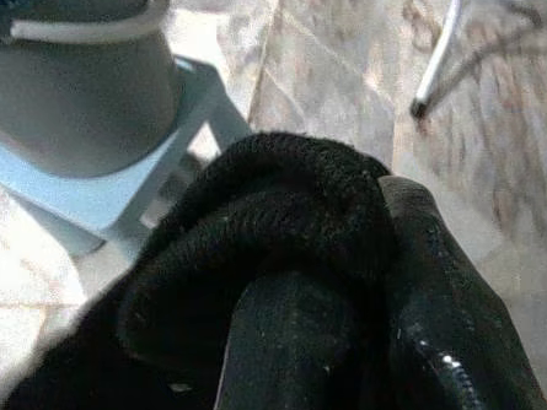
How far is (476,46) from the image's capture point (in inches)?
41.08

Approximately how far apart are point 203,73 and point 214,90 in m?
0.033

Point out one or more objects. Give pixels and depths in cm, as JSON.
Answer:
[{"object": "black garment", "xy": [267, 233], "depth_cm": 6.3}]

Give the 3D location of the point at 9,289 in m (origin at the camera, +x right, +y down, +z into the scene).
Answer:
(-0.488, 0.154, 0.983)

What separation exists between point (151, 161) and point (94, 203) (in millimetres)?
91

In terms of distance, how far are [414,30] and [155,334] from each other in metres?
1.150

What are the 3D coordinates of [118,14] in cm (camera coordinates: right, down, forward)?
(-15.6, -19.3, 50.6)

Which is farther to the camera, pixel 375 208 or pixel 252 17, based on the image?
pixel 252 17

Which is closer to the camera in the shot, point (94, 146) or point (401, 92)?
point (94, 146)

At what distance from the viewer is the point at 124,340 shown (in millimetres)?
83

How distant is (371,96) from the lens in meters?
1.027

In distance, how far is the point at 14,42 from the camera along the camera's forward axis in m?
0.441

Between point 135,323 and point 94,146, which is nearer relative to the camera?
point 135,323

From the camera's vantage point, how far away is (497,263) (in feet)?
2.736

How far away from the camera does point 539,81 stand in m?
0.975

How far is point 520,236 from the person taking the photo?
846 mm

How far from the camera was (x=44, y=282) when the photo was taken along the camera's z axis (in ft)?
3.192

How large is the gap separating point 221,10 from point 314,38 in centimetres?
26.4
